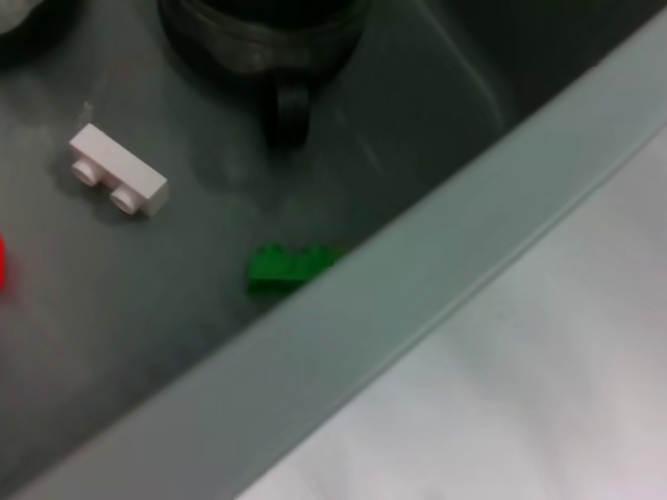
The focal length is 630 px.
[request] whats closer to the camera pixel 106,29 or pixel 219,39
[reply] Pixel 219,39.
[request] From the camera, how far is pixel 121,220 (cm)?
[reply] 22.1 cm.
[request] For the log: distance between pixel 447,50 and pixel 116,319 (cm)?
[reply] 17.5 cm.
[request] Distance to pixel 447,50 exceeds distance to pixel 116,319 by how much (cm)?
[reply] 6.5 cm.
